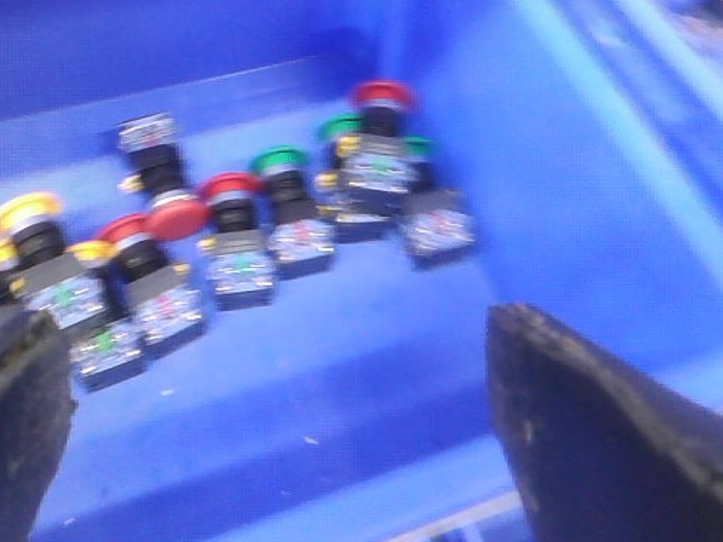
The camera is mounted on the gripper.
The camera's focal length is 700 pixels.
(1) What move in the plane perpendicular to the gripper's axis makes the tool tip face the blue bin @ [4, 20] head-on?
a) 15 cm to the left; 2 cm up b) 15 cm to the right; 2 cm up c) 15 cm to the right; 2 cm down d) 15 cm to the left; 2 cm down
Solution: a
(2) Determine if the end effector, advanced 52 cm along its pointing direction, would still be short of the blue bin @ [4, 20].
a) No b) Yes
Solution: a
